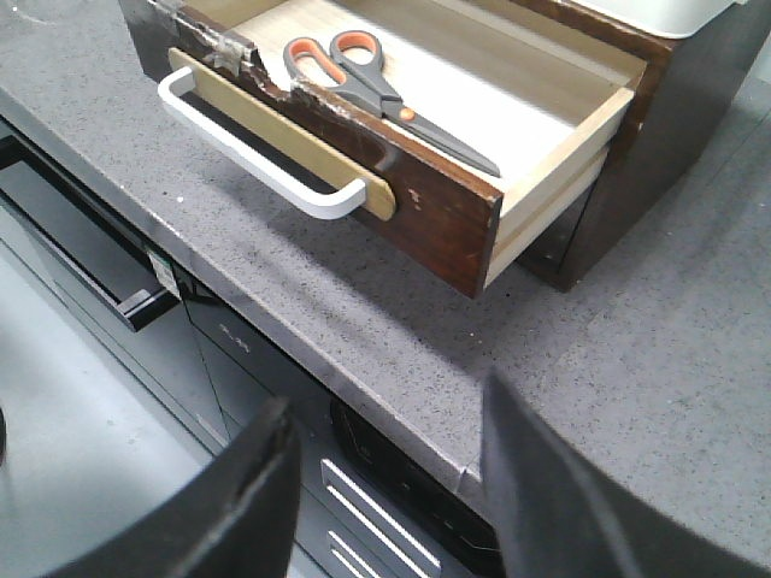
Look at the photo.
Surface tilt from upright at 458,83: 88°
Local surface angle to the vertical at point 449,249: 3°
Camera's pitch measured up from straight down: 39°
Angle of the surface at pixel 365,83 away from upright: 88°
